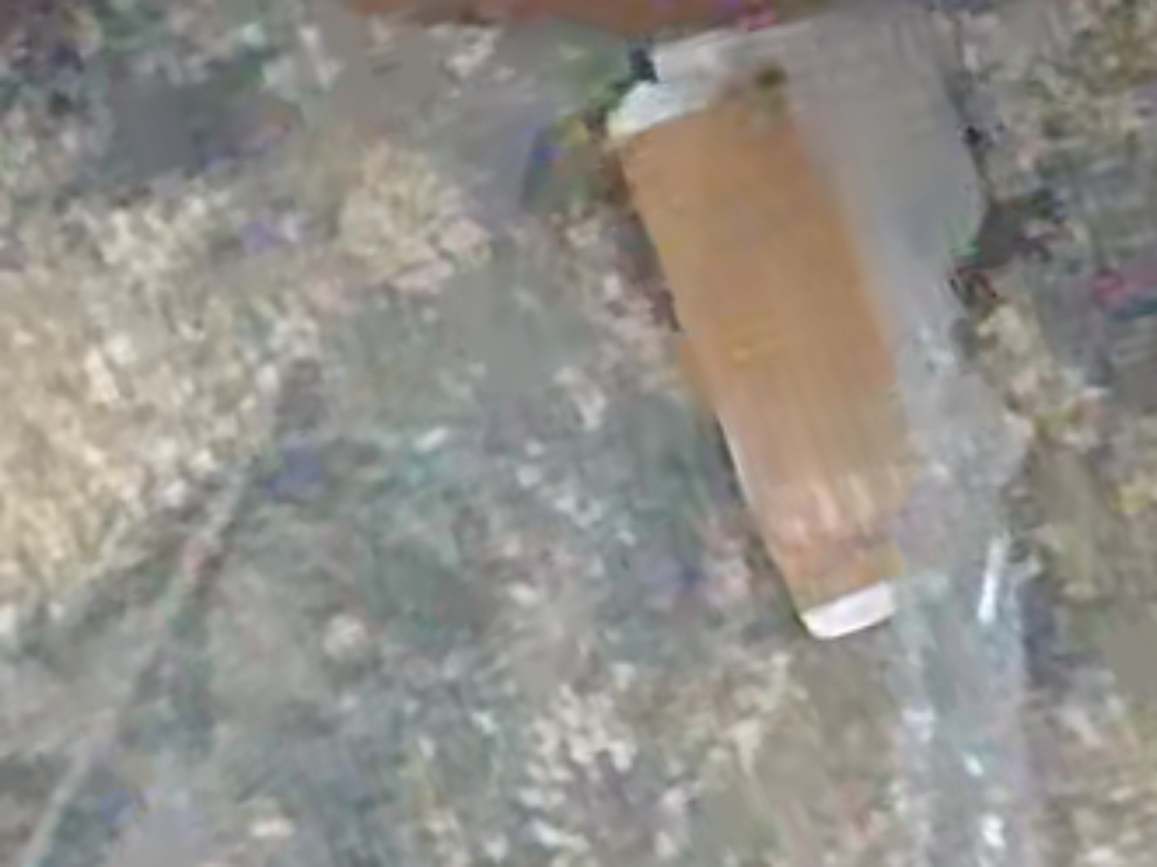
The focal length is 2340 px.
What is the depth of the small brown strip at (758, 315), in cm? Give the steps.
Endpoints: (692, 73), (880, 622)
Real size ≈ 11.9 cm
Size in pixels = √((880 - 692)² + (622 - 73)²) = 580 px
Depth = focal length · real size / size in pixels = 2340 · 11.9 / 580 = 48.0 cm
